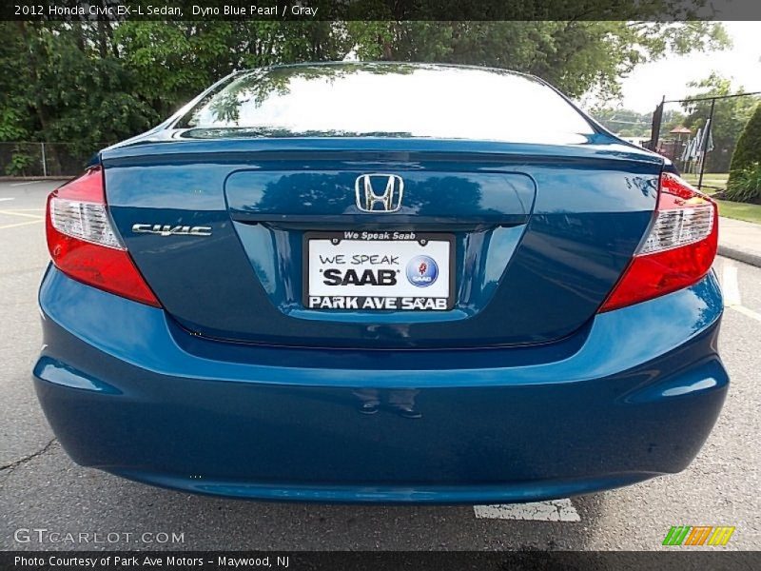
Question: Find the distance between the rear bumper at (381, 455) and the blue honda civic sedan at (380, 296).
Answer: 0.35 m

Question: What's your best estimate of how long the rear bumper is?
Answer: 1.53 m

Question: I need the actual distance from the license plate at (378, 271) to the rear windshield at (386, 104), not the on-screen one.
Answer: 0.74 m

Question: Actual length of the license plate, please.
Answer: 0.33 m

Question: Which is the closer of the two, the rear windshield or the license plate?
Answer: The license plate

